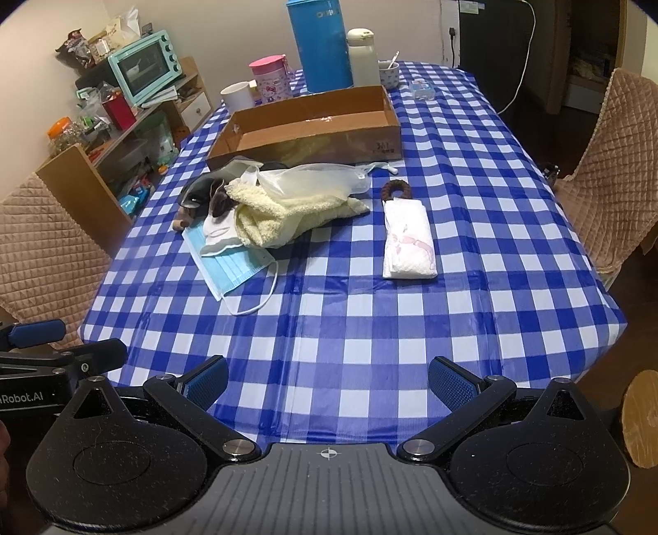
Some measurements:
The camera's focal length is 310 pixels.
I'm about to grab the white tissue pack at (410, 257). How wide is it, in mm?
about 55 millimetres

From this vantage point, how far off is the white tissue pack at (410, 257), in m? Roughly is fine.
about 0.34 metres

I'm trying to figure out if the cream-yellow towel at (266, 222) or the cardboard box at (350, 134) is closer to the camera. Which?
the cream-yellow towel

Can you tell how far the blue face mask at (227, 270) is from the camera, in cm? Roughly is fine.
about 40 centimetres

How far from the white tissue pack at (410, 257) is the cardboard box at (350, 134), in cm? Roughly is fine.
about 24 centimetres

